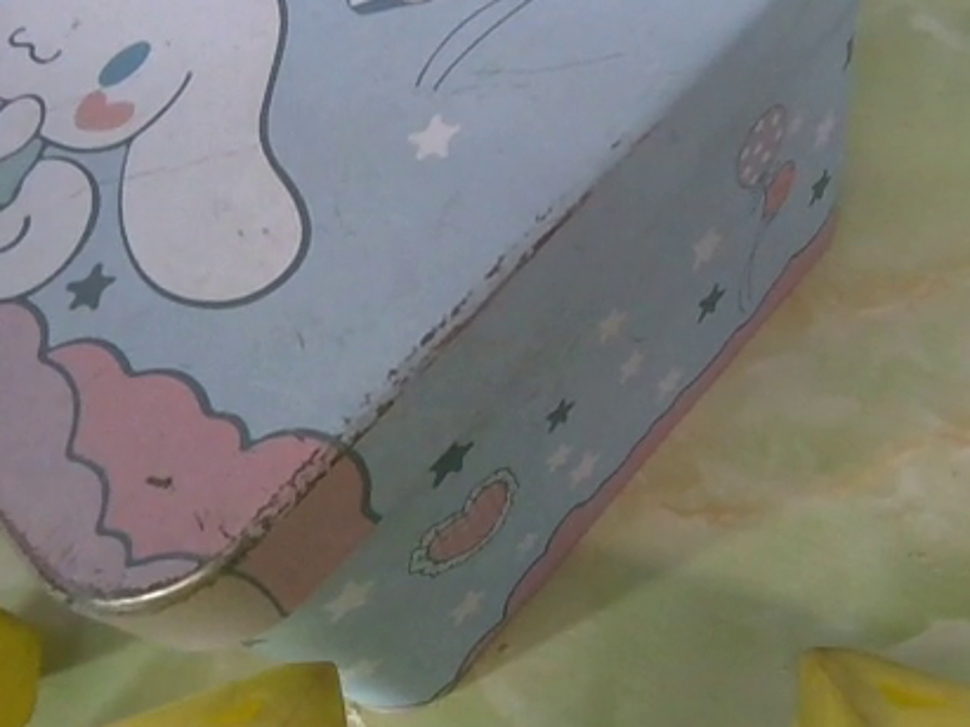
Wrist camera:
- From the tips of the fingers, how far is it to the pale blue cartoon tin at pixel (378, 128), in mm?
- 66 millimeters
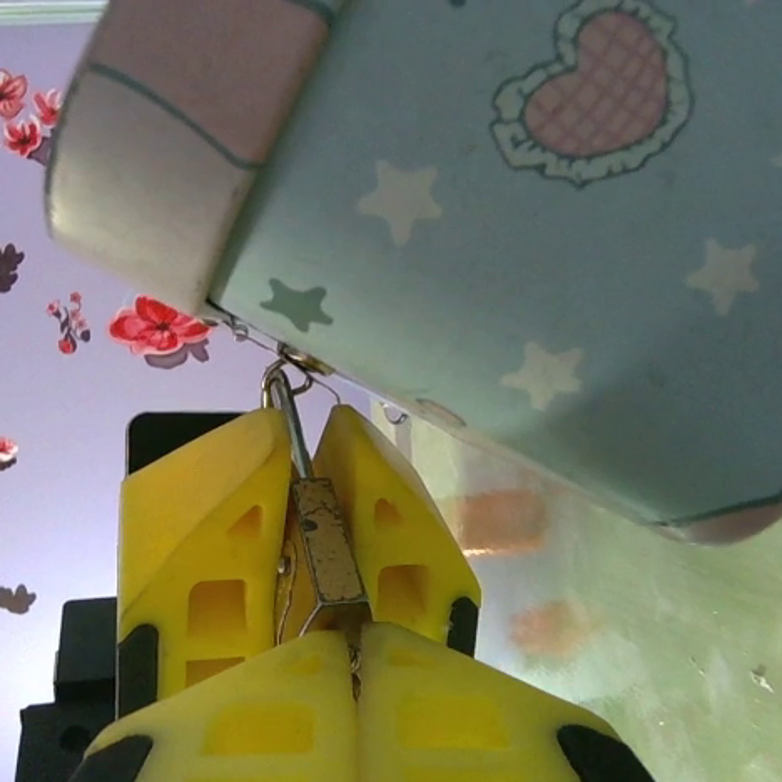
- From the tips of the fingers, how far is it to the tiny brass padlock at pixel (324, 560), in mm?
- 14 millimeters
